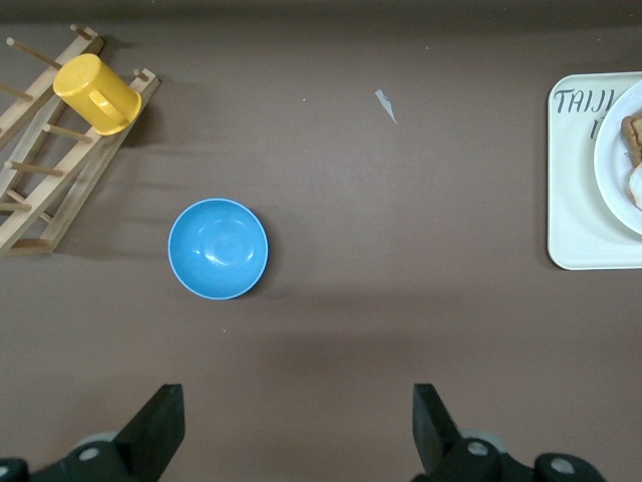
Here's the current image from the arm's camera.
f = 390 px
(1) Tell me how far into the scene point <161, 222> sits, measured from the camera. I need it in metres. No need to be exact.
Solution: 0.57 m.
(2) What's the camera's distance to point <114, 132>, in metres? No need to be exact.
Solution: 0.50 m.
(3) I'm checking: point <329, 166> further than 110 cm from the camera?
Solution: No.
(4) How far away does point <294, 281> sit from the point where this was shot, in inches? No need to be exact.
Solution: 22 in.
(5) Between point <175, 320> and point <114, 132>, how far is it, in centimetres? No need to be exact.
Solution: 27 cm.
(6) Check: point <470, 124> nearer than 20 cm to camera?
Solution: No.
